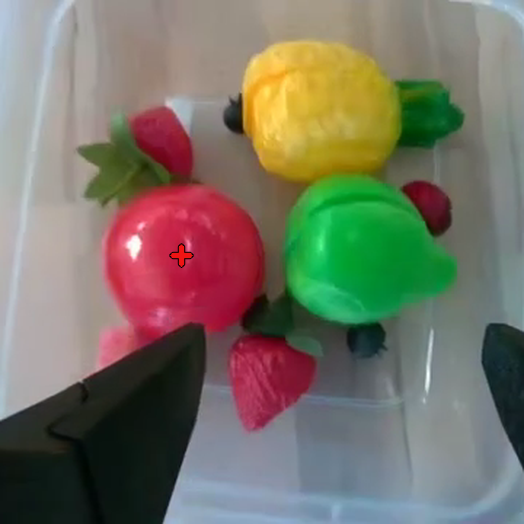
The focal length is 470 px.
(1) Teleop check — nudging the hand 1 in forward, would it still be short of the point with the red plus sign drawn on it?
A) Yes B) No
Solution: A
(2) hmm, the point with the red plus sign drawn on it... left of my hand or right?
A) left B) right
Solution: A
